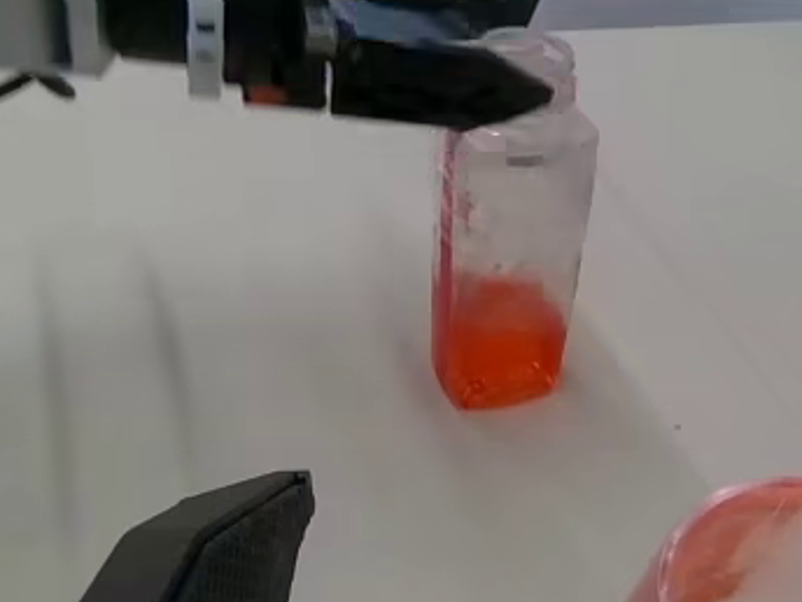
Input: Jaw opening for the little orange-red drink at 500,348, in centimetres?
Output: 5.5
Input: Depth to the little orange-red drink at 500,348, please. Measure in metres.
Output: 0.387
